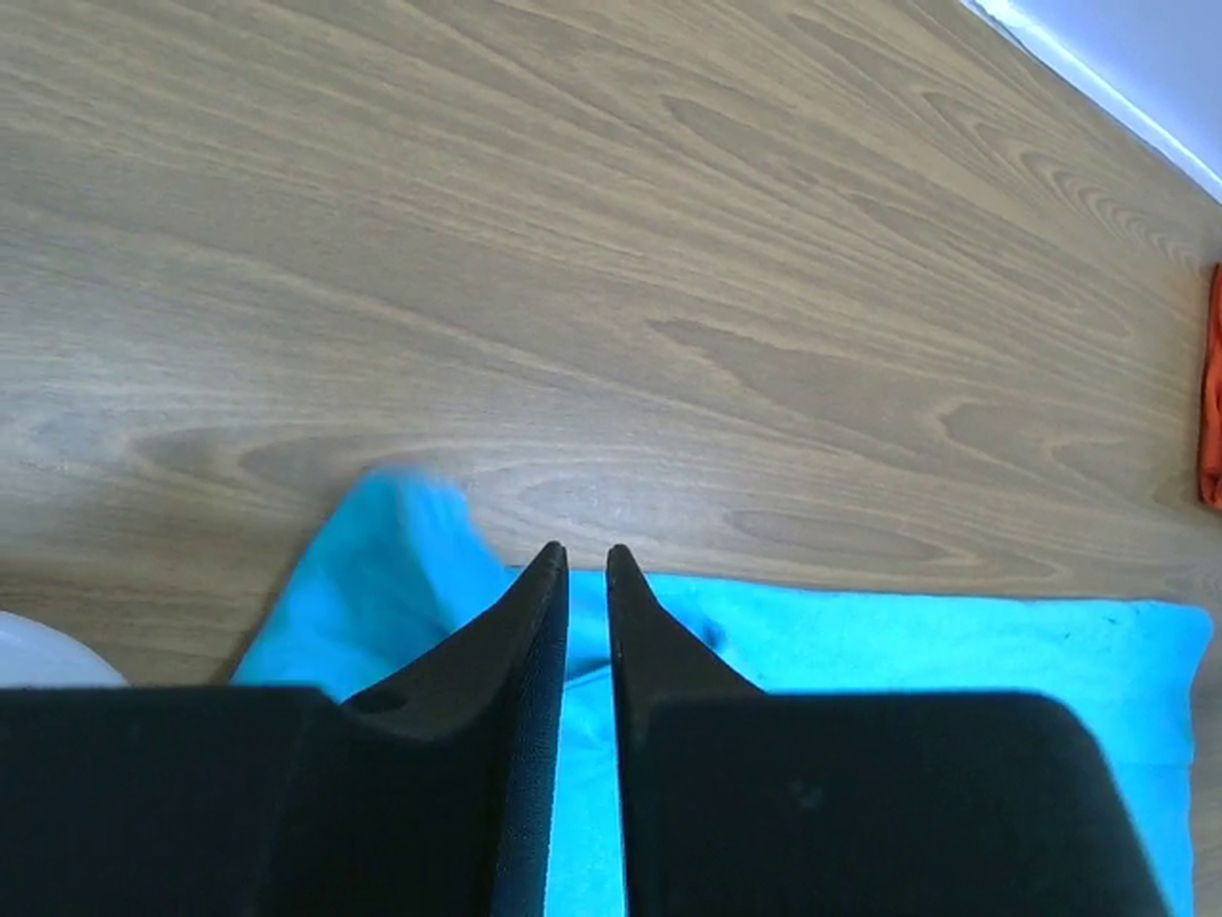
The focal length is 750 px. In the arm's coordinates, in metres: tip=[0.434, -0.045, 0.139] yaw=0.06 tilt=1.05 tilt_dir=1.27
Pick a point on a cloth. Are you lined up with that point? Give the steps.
Cloth: at (396, 572)
Spot straight below the gripper: (421, 545)
Error right in the image ≈ -0.007 m
Error up in the image ≈ -0.008 m
Image right, in the arm's axes = (cos(yaw), sin(yaw)) = (cos(0.06), sin(0.06)) = (0.998, 0.060)
Image up, in the arm's axes = (-sin(yaw), cos(yaw)) = (-0.060, 0.998)
Move = error right · image right + error up · image up = -0.007 · (0.998, 0.060) + (-0.008) · (-0.060, 0.998) = (-0.007, -0.008) m
New position = tip + move = (0.434, -0.045) + (-0.007, -0.008) = (0.427, -0.053) m
Length of the move = √((-0.007)² + (-0.008)²) = 0.011 m
Lined up (within 0.02 m)? 0.011 < 0.02, so yes
